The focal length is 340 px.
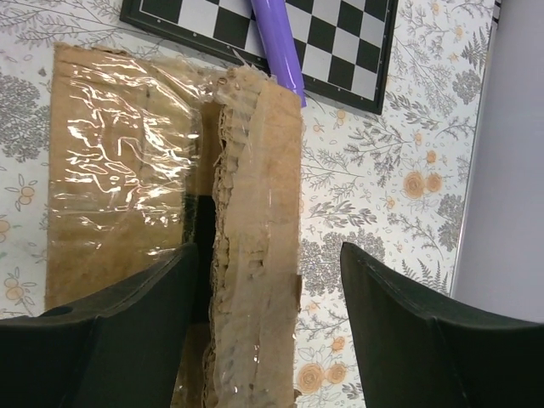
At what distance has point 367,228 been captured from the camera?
1.486 feet

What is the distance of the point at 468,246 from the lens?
55.2 centimetres

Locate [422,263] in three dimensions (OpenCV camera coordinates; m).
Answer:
(0.223, 0.083, 0.496)

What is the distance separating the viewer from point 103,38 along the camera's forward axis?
0.320 meters

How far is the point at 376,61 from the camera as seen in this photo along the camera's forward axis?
42.9 cm

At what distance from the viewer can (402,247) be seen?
479mm

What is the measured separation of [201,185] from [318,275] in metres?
0.302

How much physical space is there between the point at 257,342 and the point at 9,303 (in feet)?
0.883

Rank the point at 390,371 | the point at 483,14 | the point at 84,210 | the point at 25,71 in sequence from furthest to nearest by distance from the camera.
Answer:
the point at 483,14 > the point at 25,71 > the point at 84,210 > the point at 390,371

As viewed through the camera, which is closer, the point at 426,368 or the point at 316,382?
the point at 426,368

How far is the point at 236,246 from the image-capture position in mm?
143

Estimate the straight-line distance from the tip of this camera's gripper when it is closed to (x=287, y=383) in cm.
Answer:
7.0

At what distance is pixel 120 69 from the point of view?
12.9 cm

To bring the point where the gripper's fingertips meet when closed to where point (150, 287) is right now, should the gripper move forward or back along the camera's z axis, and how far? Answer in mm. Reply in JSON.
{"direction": "back", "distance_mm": 56}

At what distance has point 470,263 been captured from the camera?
21.53 inches

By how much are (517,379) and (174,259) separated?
10.2 cm

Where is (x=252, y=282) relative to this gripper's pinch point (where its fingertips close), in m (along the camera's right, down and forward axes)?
(-0.007, 0.014, 0.000)

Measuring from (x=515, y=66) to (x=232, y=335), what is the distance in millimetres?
652

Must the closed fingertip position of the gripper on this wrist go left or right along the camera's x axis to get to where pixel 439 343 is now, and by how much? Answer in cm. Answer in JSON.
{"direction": "right", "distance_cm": 3.2}

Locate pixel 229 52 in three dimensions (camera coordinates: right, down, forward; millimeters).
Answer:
(-46, -164, 350)

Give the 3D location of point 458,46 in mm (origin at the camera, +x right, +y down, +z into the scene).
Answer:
(293, -254, 520)

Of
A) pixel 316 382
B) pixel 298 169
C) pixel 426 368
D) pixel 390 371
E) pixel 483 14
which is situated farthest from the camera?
pixel 483 14

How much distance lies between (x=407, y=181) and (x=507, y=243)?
0.188 meters

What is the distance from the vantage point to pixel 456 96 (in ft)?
1.707

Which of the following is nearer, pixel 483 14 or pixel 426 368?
pixel 426 368

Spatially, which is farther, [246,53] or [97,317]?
[246,53]

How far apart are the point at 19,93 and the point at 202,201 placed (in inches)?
10.20
